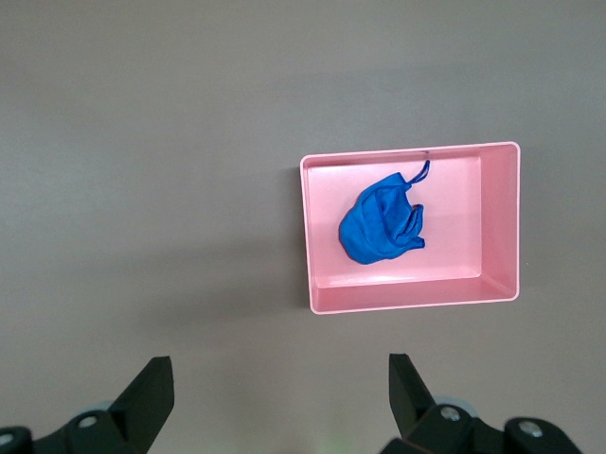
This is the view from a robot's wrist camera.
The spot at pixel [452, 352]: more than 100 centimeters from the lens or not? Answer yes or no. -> no
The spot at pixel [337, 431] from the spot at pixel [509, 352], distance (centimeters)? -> 35.5 centimeters
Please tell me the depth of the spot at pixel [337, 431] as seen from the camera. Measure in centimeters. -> 69.4 centimeters
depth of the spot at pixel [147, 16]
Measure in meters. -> 0.593 meters
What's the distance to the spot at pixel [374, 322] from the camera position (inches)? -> 26.1 inches
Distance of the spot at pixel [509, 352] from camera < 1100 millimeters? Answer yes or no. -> yes
